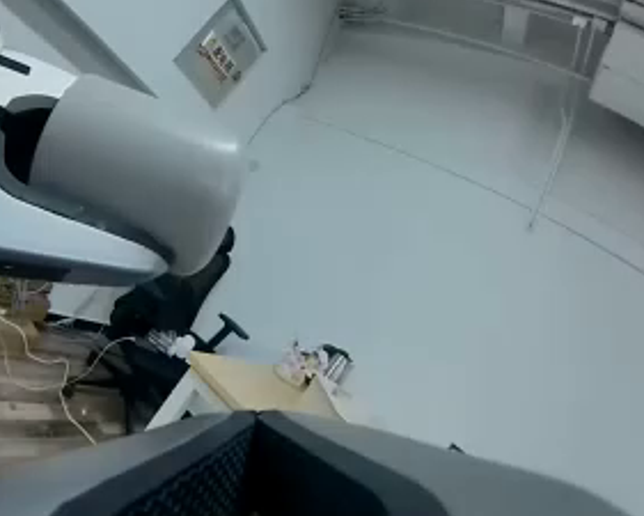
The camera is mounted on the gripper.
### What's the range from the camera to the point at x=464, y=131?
around 180 centimeters

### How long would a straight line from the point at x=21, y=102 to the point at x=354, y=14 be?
around 254 centimeters

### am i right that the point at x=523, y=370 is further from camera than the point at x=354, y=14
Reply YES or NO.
NO

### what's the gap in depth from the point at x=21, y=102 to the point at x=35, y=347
around 110 centimeters

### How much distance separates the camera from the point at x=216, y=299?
around 188 centimeters

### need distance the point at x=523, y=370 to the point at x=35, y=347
around 215 centimeters

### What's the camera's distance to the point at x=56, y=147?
around 11 centimeters

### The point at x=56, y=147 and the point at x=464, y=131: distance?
around 201 centimeters

